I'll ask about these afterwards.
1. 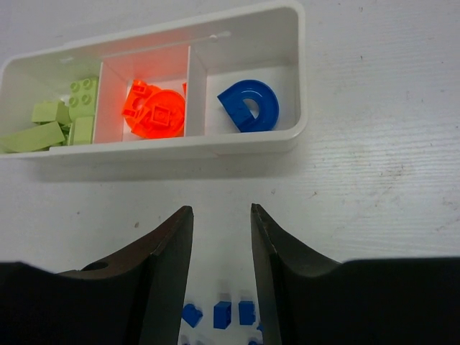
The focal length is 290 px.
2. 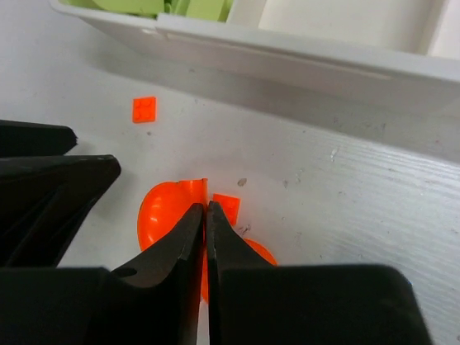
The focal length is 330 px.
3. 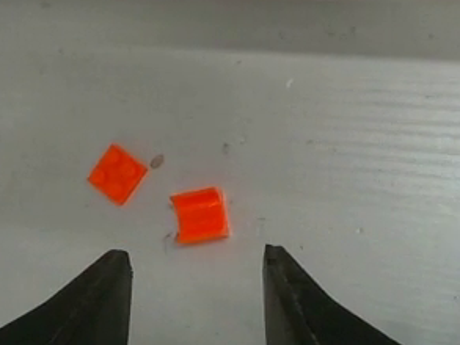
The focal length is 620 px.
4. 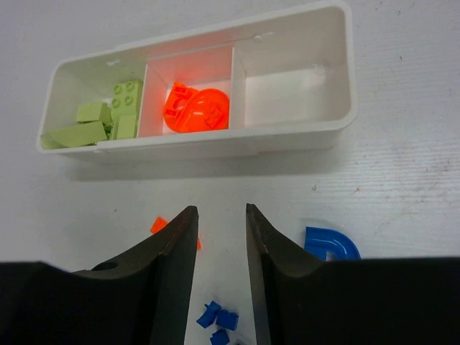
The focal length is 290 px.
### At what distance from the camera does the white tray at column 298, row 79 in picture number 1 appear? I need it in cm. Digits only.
18.1

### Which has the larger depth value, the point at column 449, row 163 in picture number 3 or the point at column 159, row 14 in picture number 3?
point at column 159, row 14 in picture number 3

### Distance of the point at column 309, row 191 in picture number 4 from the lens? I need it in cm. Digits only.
23.1

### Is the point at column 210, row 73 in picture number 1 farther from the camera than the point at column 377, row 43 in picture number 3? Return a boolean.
true

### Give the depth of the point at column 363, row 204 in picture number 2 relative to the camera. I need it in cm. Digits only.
16.7

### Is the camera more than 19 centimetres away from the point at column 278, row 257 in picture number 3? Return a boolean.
false

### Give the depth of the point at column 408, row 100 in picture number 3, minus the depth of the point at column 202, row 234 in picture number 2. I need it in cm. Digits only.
8.6

